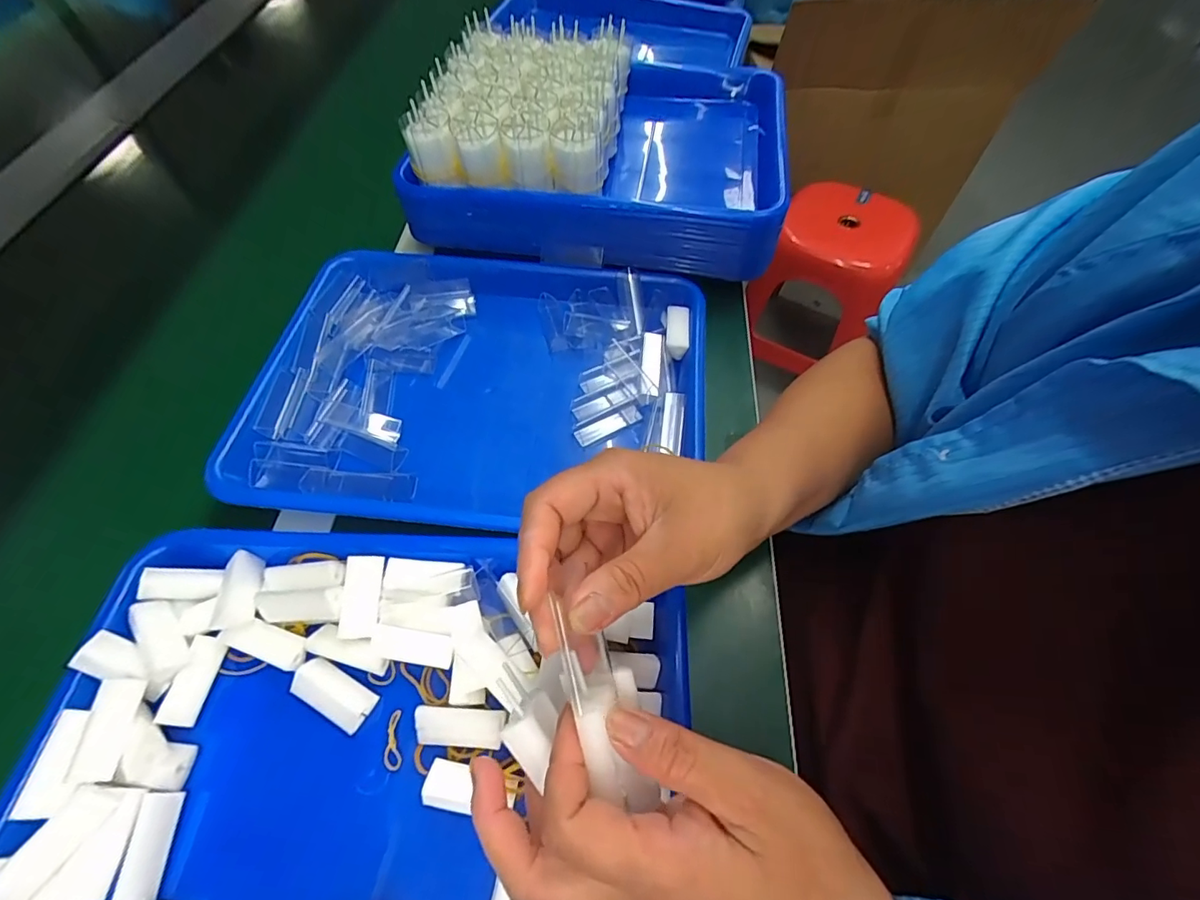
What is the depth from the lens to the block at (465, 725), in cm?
27.2
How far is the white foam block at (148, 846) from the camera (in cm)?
24.7
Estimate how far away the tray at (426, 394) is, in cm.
41.0
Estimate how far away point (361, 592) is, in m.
0.290
